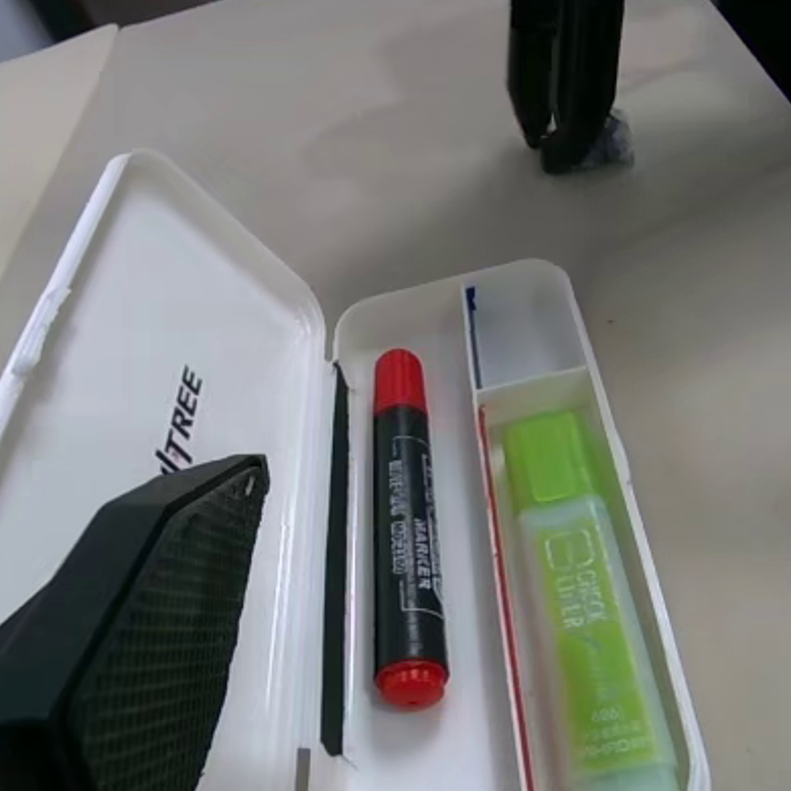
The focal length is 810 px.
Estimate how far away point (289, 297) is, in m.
0.28
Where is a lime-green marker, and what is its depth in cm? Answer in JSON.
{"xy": [593, 621], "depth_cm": 20.1}
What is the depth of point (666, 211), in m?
0.32
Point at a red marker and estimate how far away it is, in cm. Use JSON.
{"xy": [404, 528], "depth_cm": 22.4}
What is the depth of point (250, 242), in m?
0.26
